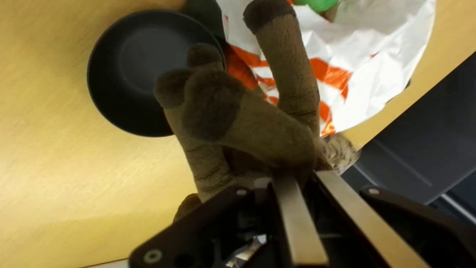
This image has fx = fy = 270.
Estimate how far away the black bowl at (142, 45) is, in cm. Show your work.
Physical size ≈ 16.3 cm
Edge pixels: (111, 122), (184, 15)
Size in pixels = √((184 − 111)² + (122 − 15)²) = 130 px
Distance = focal length × physical size ÷ size in pixels = 270 × 16.3 ÷ 130 = 33.9 cm
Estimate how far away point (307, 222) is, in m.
0.092
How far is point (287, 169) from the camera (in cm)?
13.5
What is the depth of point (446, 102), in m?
0.775
